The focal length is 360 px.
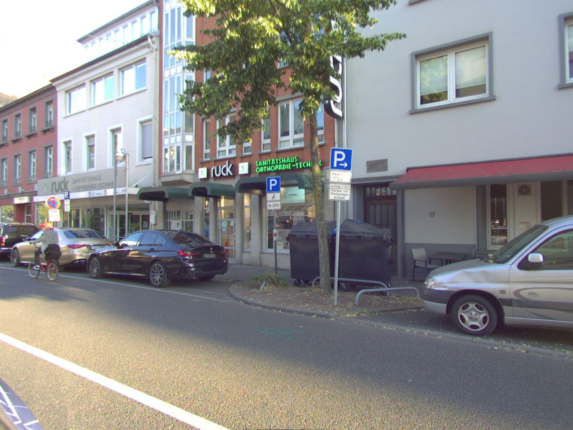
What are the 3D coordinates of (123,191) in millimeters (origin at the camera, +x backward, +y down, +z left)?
(-15415, -983, 7059)

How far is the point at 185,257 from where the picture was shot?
856 centimetres

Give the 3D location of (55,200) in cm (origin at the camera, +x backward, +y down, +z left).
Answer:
(-1740, -68, 1126)

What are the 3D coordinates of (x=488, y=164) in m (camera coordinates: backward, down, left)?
(-8.69, -1.20, -4.91)

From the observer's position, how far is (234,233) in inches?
536

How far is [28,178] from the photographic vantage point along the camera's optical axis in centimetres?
2362

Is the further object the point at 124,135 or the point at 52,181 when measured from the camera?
the point at 52,181

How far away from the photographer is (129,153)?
17.4m

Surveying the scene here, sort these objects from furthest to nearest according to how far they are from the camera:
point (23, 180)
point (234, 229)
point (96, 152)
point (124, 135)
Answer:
1. point (23, 180)
2. point (96, 152)
3. point (124, 135)
4. point (234, 229)

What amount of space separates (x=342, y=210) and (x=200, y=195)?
5406 mm

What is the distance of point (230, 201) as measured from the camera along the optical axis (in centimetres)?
1602

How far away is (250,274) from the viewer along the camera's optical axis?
1104cm

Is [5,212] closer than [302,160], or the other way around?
[302,160]

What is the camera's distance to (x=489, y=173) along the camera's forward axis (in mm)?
7472

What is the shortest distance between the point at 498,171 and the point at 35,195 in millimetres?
25549

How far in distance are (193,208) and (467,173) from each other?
10503 mm

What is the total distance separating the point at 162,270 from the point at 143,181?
9.12m

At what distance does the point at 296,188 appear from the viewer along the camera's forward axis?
1216 centimetres

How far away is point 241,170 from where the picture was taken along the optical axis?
13112 mm

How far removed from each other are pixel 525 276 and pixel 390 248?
338 centimetres

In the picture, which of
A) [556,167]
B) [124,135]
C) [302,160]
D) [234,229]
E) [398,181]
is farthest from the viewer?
[124,135]

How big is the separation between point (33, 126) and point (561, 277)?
28874 millimetres
